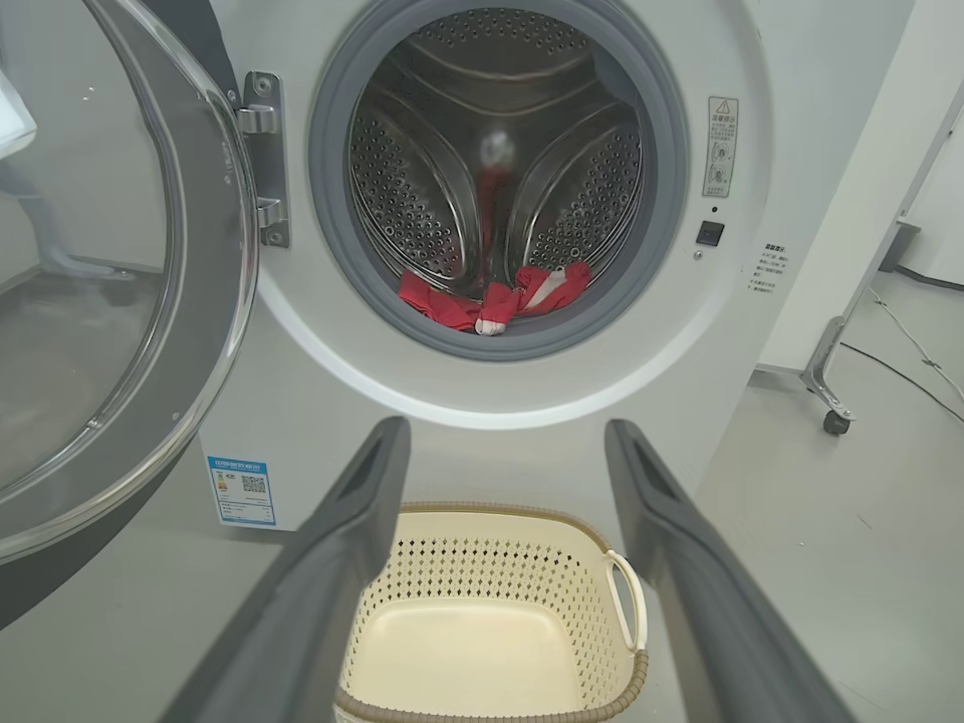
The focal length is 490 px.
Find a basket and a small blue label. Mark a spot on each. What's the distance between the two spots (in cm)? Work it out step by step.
Basket: at (490, 636), depth ≈ 54.2 cm
Small blue label: at (240, 478), depth ≈ 55.1 cm
Gap in the image plane ≈ 33.0 cm
Depth gap = 55.1 − 54.2 = 0.9 cm
Total distance = √(gap in the image plane² + depth gap²) = √(33.0² + 0.9²) = 33.0 cm
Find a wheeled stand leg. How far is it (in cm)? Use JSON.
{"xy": [838, 418], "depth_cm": 105.7}
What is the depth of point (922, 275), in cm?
259.6
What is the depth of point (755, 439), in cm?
100.5
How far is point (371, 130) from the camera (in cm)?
43.5
